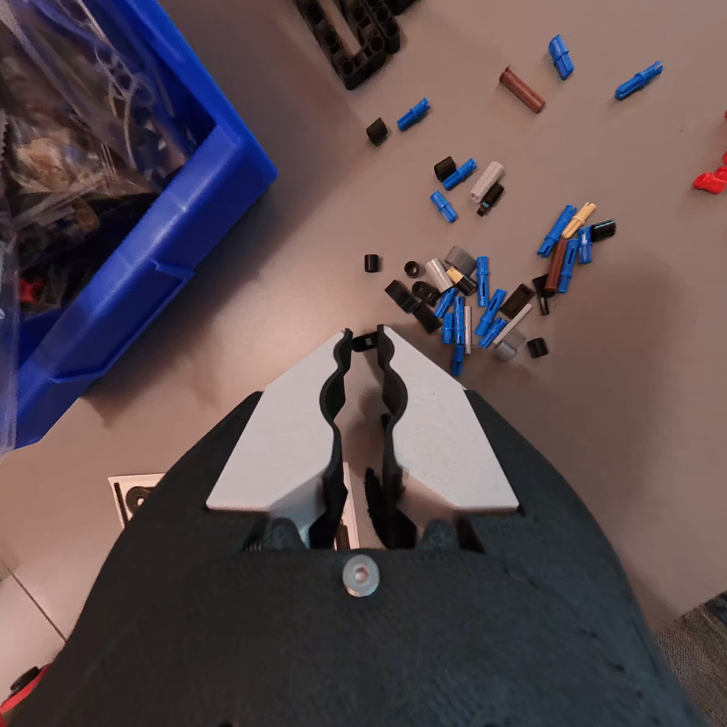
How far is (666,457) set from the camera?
14.6 centimetres

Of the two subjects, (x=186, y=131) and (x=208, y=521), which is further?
(x=186, y=131)

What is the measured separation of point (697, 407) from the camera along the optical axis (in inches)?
5.59

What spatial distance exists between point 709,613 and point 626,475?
0.191 meters

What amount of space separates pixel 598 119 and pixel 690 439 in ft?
0.506

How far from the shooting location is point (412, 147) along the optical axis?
0.152 metres

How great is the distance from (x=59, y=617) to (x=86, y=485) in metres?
0.110

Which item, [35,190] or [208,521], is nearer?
[208,521]

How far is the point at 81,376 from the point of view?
5.98 inches

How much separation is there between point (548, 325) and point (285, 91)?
0.180m

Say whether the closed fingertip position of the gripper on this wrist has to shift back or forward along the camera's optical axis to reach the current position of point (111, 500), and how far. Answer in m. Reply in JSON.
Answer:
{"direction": "forward", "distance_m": 0.054}

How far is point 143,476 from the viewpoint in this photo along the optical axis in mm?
198

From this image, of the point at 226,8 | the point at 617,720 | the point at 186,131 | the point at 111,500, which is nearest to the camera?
the point at 617,720

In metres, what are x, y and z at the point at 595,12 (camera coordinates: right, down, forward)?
(0.101, -0.154, 0.133)

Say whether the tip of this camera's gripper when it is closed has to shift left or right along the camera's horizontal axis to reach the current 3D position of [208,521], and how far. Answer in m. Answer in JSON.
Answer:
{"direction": "left", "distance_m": 0.031}

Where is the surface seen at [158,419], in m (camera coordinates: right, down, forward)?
(-0.130, 0.036, 0.193)

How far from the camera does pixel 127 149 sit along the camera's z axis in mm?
112

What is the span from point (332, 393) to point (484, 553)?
59 millimetres

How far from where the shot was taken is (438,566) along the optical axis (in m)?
0.050

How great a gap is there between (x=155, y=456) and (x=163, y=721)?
0.195 meters

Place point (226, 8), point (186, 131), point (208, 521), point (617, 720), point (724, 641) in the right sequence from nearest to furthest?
1. point (617, 720)
2. point (208, 521)
3. point (186, 131)
4. point (226, 8)
5. point (724, 641)

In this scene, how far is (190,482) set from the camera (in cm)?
6.8

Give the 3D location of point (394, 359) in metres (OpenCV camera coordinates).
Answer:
(0.011, -0.002, 0.109)

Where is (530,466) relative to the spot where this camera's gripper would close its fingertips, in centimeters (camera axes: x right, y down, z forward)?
(3.9, 4.0, -8.0)

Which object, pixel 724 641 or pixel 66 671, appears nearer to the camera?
pixel 66 671

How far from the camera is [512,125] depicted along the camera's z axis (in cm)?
14.4

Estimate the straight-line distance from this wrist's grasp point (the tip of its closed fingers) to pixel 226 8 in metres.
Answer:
0.185
